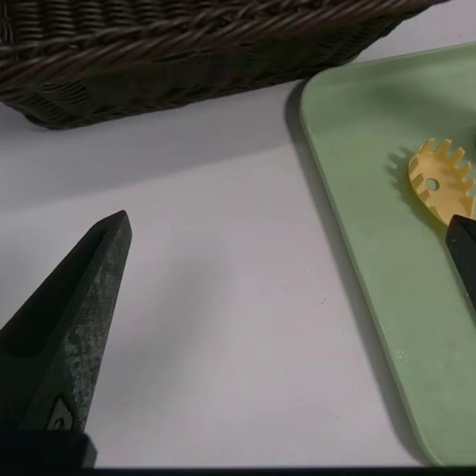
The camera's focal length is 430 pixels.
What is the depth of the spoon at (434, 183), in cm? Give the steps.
Physical size ~ 4.1 cm
Edges: (411, 189), (470, 174)
Apparent size = sqrt((470 - 411)**2 + (189 - 174)**2) = 61 px
Depth = focal length * physical size / apparent size = 430 * 4.1 / 61 = 28.9 cm
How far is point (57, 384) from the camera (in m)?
0.075
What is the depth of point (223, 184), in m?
0.277
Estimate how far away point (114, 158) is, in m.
0.278
